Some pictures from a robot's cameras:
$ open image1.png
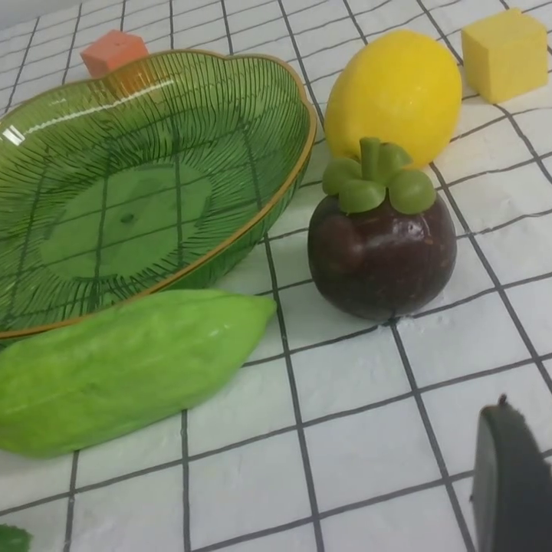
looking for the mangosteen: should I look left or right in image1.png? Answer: right
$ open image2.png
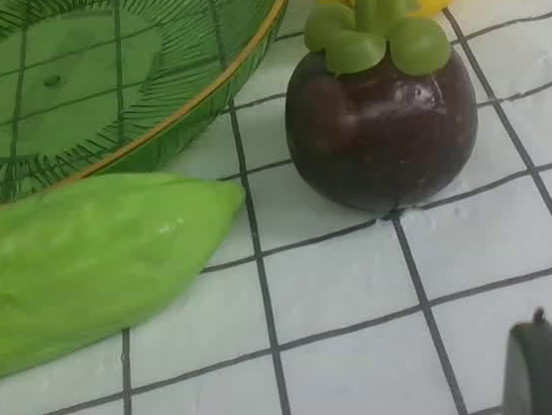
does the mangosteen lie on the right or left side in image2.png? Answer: right
